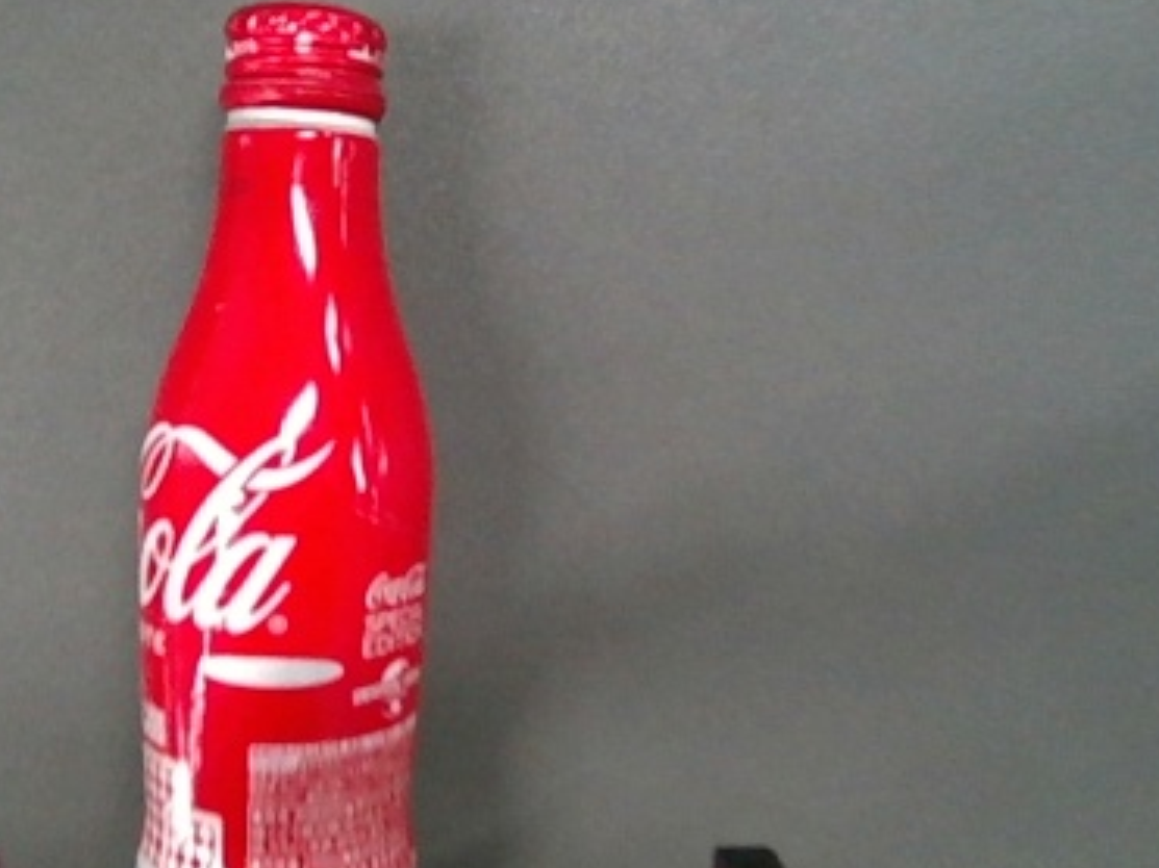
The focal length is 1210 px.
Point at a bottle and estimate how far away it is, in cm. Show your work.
Pixel: (285, 454)
Edge pixels: (140, 549), (425, 553)
Apparent span = sqrt((425 - 140)**2 + (553 - 549)**2) = 285 px
Physical span ~ 4.7 cm
Distance = focal length * physical span / apparent span = 1210 * 4.7 / 285 = 20.0 cm
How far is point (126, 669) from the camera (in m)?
0.244
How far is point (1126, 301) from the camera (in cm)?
23.7
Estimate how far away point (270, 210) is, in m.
0.195
